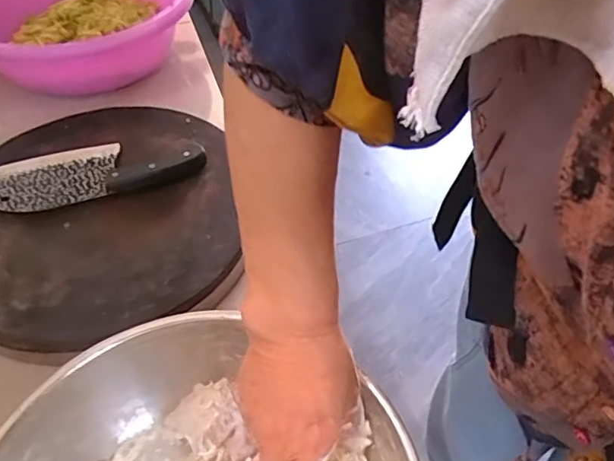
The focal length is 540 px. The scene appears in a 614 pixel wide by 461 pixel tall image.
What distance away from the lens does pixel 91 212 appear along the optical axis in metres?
0.581

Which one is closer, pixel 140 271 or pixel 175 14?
pixel 140 271

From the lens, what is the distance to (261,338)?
37.9cm

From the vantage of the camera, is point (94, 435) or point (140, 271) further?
point (140, 271)

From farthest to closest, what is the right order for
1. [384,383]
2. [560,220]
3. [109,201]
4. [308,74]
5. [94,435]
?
1. [384,383]
2. [109,201]
3. [94,435]
4. [308,74]
5. [560,220]

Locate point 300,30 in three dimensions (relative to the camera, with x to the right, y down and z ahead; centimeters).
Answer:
(-0.3, -10.2, 27.1)

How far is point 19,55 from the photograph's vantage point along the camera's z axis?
671 mm

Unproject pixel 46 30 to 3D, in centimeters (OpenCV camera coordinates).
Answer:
(-36.5, -28.1, 76.4)

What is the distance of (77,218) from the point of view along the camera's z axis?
1.892 ft

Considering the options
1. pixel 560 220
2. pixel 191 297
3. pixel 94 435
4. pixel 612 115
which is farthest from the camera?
pixel 191 297

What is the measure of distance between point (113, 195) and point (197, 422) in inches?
10.88

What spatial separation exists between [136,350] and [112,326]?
0.191ft

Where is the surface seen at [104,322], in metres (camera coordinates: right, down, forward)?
(-0.184, 0.084, 0.502)

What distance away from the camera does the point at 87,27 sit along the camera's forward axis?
0.771m

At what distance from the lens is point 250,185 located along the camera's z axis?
1.087ft

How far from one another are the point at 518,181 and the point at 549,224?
2.2 cm

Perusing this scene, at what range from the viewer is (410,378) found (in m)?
1.212

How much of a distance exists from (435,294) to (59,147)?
3.260ft

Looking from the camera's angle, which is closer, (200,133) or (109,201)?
(109,201)

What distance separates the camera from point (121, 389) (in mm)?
462

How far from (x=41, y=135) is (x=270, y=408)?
47.6 centimetres

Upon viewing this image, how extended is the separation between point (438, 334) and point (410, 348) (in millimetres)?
77

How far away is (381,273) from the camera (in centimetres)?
146.1
